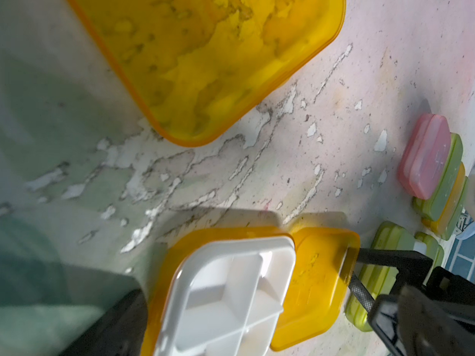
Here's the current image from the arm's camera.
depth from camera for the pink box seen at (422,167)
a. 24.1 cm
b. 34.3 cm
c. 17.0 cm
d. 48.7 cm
a. 24.1 cm
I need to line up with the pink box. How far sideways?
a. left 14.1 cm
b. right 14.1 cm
b. right 14.1 cm
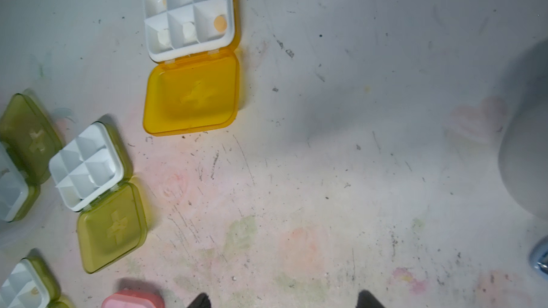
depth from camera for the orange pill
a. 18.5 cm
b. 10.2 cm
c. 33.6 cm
a. 18.5 cm
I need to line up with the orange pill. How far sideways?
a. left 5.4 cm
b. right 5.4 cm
a. left 5.4 cm
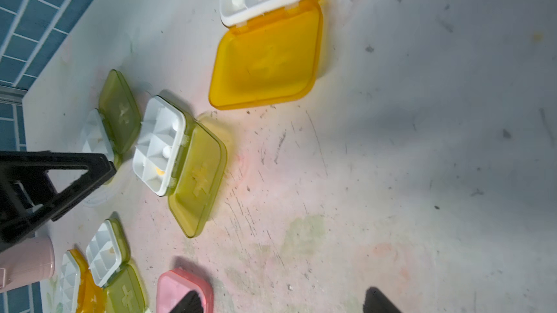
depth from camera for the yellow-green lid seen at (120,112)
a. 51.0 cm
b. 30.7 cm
b. 30.7 cm
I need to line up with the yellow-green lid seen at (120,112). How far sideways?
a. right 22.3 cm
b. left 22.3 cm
b. left 22.3 cm
